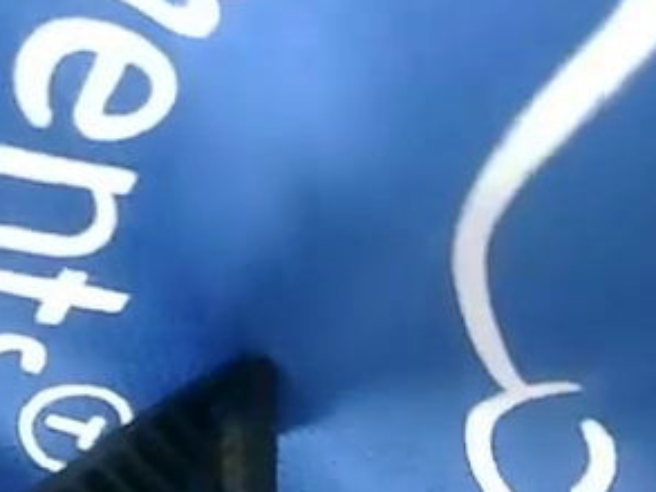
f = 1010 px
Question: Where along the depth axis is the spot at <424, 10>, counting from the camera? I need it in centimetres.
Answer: 9.3

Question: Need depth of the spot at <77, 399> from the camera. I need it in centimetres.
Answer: 12.7

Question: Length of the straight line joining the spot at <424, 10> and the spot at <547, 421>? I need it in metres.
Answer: 0.054

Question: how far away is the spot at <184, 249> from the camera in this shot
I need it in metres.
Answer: 0.114

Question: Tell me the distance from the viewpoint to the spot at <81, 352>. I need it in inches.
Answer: 4.9

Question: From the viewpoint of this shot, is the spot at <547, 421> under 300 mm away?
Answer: yes

